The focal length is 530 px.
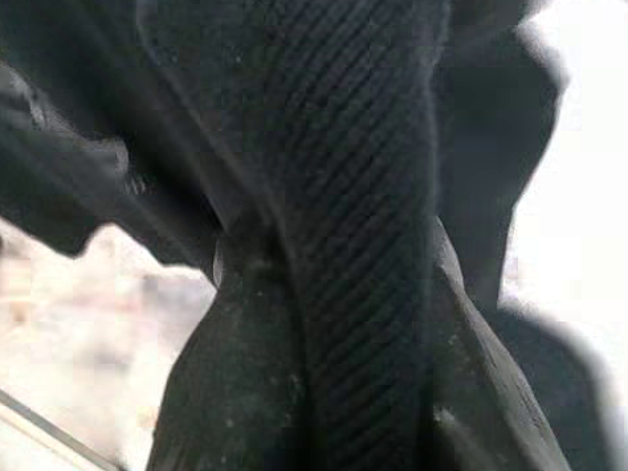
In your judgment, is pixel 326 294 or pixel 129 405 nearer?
pixel 326 294

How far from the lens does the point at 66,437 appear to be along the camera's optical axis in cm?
64.3

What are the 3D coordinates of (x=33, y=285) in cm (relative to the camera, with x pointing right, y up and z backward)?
(-42.9, -7.7, -78.8)

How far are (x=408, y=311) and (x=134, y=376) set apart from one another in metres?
0.755

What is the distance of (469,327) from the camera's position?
6.3 cm

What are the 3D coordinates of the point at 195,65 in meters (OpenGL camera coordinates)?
(-0.014, 0.020, -0.060)

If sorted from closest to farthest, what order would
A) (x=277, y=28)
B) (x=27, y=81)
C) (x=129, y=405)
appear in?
1. (x=277, y=28)
2. (x=27, y=81)
3. (x=129, y=405)

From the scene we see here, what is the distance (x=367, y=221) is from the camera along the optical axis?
0.183ft

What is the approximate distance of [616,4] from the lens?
3.005ft

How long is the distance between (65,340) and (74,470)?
0.176 m

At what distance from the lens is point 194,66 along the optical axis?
61 millimetres

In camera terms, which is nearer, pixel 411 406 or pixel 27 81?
pixel 411 406

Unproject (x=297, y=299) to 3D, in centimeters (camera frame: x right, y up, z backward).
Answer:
(-0.2, -0.8, -6.2)

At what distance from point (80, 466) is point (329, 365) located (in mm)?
720

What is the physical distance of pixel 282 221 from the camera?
6.0cm

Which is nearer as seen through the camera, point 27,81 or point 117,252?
point 27,81

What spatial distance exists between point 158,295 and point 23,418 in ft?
0.792

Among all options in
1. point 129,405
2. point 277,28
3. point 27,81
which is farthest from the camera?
point 129,405

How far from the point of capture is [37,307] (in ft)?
2.544

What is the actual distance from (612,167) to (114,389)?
795mm

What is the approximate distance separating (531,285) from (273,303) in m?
0.756

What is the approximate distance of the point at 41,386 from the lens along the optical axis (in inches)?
29.19

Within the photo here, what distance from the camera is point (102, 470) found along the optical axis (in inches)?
26.41
